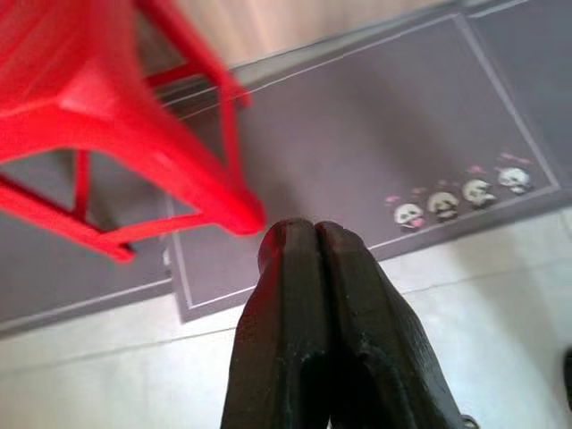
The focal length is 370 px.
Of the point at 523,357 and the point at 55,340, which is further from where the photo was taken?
the point at 55,340

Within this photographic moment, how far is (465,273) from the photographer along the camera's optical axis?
62.3 cm

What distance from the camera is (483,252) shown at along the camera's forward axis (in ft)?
2.052

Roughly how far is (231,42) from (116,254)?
473mm

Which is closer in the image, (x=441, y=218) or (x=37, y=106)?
(x=37, y=106)

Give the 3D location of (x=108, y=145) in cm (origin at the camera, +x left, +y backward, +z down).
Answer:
(18.4, -37.0, -7.0)

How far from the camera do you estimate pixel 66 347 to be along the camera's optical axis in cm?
74.4

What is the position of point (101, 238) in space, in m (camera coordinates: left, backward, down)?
(0.324, -0.627, 0.043)

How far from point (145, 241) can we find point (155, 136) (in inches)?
16.00

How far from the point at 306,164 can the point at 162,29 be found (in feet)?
1.104

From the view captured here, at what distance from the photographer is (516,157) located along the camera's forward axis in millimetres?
646

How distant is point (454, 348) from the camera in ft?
1.969

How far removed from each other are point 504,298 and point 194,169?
21.20 inches

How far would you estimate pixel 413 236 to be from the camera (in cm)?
64.9

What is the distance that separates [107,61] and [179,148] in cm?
12.1

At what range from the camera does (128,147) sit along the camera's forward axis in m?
0.382

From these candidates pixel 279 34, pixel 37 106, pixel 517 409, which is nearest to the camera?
pixel 37 106

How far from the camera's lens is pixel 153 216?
2.451 feet

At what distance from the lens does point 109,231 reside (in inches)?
29.61

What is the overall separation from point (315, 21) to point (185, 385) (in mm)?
742

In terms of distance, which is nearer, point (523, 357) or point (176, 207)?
point (523, 357)

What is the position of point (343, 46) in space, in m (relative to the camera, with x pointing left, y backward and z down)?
(-0.116, -0.768, -0.353)

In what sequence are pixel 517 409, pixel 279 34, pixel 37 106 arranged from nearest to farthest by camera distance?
pixel 37 106 → pixel 517 409 → pixel 279 34
